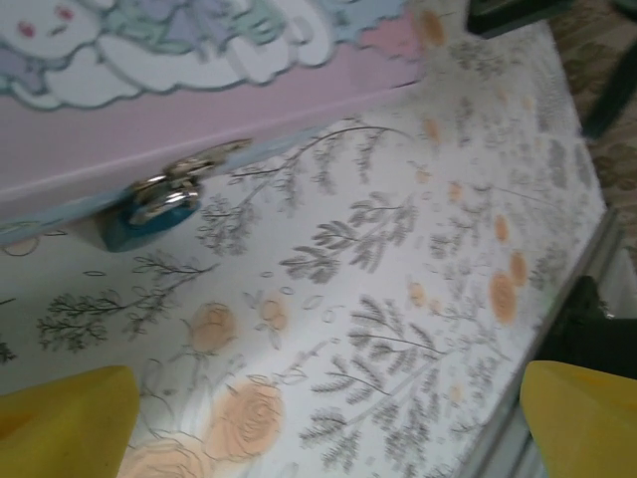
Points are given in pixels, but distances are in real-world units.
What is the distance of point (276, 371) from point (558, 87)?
19.89 inches

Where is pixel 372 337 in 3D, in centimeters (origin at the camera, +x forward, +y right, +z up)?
(19.6, 2.6, -4.9)

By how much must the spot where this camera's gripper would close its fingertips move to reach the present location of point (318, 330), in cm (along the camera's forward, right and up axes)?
(8.1, -0.4, -0.6)

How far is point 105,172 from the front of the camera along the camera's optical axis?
0.061m

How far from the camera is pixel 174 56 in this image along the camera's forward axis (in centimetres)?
7.0

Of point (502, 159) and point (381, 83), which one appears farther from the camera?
point (502, 159)

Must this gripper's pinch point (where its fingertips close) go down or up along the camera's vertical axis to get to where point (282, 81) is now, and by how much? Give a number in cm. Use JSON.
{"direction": "up", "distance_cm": 6.9}

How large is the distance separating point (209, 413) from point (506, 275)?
249 mm

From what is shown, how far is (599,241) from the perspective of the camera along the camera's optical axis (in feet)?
1.564

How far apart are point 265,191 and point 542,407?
126mm

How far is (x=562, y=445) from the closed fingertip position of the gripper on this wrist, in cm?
5.1

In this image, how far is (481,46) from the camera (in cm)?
34.4

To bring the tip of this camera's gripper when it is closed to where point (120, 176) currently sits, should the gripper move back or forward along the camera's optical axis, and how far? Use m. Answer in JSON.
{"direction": "back", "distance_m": 0.025}

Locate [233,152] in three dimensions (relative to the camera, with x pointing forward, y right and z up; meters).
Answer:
(0.095, -0.022, 0.021)

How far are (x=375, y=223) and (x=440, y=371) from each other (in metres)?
0.097

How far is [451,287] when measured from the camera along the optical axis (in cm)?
24.9

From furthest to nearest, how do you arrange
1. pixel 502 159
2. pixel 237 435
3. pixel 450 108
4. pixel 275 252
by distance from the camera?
pixel 502 159 > pixel 450 108 > pixel 275 252 > pixel 237 435

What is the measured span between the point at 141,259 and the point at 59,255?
0.024 metres

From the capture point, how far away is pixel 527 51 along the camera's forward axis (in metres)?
0.420

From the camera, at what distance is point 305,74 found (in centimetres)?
9.0

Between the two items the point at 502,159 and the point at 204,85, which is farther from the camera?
the point at 502,159

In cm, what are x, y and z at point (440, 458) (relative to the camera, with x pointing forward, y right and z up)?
(21.6, 6.7, -12.3)

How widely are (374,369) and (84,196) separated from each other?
0.521 feet

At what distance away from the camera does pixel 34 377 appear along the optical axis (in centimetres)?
10.8

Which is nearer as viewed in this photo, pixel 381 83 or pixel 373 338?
pixel 381 83

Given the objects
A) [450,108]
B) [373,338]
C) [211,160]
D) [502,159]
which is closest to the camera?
[211,160]

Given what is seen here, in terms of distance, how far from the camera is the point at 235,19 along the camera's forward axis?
0.081 metres
